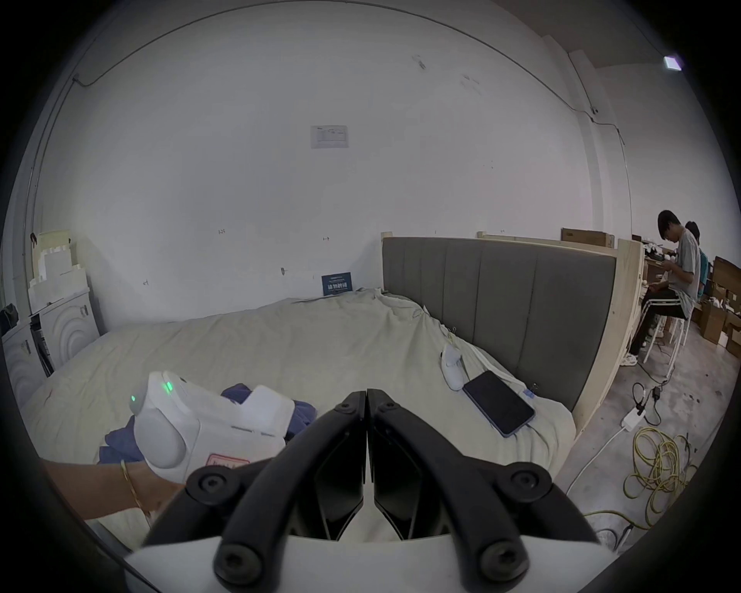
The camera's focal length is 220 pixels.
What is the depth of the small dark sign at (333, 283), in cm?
132.8
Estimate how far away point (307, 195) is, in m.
1.129
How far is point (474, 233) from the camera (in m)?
1.535
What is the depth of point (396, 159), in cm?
121.8
